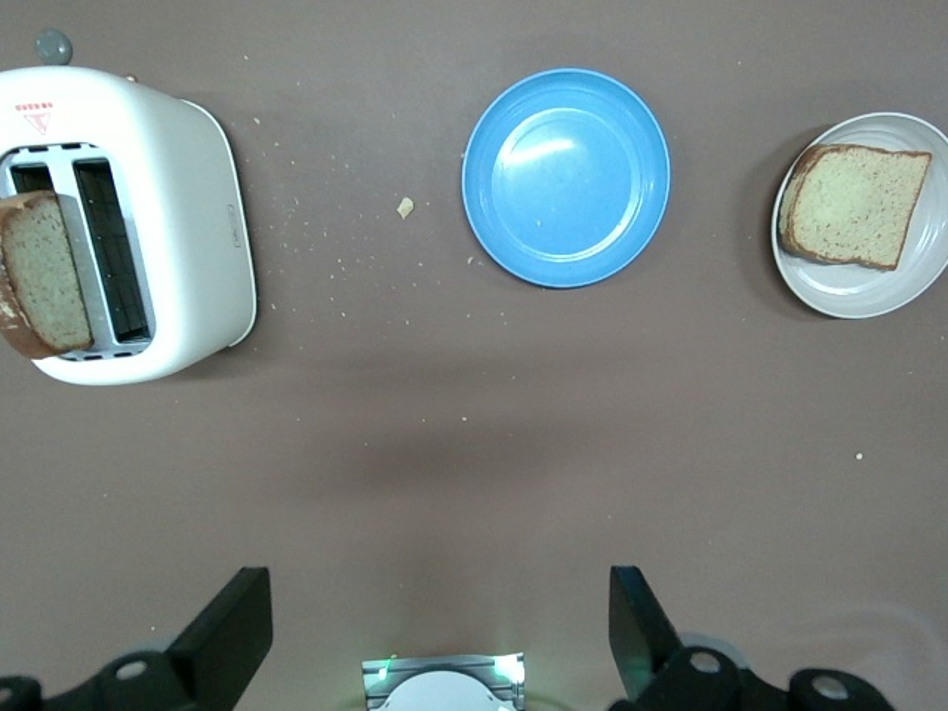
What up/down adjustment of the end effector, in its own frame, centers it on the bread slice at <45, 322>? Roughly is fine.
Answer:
70 mm up
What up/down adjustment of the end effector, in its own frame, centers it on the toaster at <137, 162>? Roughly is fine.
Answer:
179 mm up
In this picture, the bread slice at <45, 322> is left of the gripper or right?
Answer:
left
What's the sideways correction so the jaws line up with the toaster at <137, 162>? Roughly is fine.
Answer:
226 mm left
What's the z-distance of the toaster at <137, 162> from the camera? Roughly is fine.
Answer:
about 392 mm
